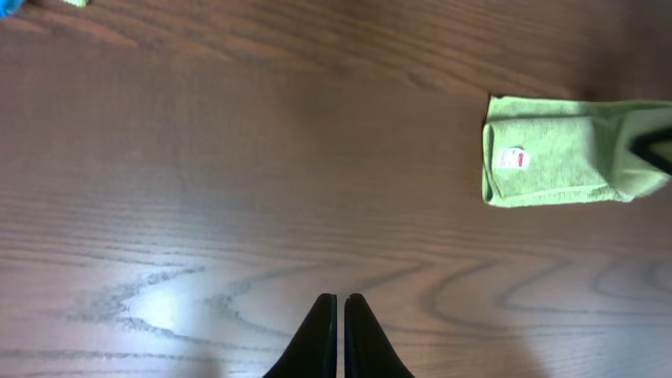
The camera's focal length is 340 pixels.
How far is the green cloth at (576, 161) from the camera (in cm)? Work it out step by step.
Physical span ~ 12.0 cm
Endpoints: (575, 202), (578, 102)
Span in pixels = sqrt((578 - 575)**2 + (202 - 102)**2) = 100 px
Distance = focal length * physical span / span in pixels = 340 * 12.0 / 100 = 40.8 cm
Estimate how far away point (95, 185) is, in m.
0.269
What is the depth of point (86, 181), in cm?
26.7
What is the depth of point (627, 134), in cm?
35.8
